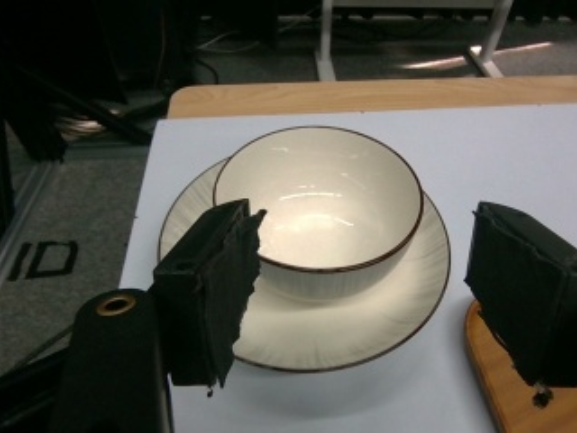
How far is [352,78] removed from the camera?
1.608 m

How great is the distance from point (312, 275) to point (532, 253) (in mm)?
115

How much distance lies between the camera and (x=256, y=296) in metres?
0.245

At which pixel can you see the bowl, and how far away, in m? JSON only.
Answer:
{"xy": [318, 204], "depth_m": 0.285}

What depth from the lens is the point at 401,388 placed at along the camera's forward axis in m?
0.211

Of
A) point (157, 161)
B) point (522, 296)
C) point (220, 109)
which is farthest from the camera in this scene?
point (220, 109)

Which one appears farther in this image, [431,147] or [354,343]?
[431,147]

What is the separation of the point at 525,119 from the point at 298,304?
0.317 metres

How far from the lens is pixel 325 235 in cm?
27.5

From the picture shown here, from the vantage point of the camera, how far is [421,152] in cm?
34.7

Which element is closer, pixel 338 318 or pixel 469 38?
pixel 338 318

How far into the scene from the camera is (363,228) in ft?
0.901

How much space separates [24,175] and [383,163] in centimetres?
134.0

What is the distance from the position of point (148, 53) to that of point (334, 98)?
1095 mm

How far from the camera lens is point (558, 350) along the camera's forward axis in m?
0.069

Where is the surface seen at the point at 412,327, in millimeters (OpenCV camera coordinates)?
(67, 60, 205)

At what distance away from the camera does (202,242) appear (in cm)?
8.2

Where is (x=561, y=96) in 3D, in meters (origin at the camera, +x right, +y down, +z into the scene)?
(0.335, -0.148, 0.447)
